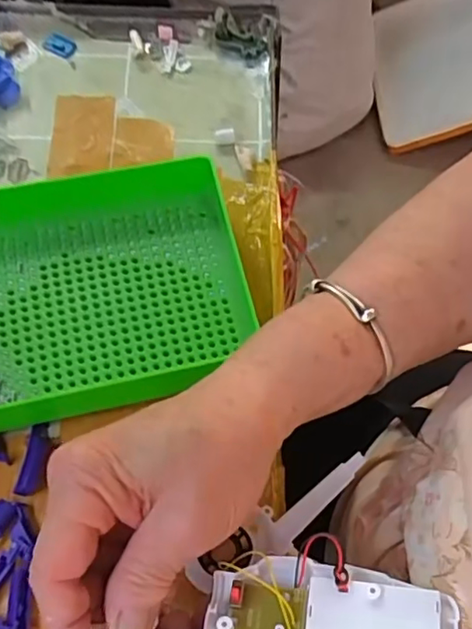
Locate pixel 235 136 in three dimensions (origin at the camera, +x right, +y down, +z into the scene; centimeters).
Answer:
(0.2, -12.1, 45.7)

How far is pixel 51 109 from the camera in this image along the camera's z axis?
47.9cm

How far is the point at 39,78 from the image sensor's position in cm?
50.1

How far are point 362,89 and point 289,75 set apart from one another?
34.1 centimetres

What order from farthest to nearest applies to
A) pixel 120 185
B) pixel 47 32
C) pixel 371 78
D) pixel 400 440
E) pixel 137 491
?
pixel 371 78 → pixel 47 32 → pixel 120 185 → pixel 400 440 → pixel 137 491

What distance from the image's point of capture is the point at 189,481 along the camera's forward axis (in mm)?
217

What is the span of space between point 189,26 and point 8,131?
0.525 ft

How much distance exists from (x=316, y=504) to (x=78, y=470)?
0.132 meters

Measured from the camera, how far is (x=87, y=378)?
34.9cm

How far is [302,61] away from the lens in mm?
1165

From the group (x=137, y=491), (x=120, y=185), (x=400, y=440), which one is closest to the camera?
(x=137, y=491)

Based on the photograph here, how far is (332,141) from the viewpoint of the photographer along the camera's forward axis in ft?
4.705

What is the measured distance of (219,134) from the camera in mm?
456

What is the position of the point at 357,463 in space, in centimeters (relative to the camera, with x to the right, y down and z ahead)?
(6.5, 8.0, 30.1)

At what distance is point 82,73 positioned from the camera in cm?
50.2

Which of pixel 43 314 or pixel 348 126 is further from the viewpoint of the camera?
pixel 348 126

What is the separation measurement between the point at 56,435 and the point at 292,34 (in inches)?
38.06

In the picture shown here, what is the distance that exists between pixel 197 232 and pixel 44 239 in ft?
0.316

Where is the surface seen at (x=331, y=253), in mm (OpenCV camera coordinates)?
(202, -116, 1257)

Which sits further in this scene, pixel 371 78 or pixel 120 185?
pixel 371 78

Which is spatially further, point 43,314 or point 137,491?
point 43,314

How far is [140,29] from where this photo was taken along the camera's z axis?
0.509m

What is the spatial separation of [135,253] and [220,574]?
0.217 metres
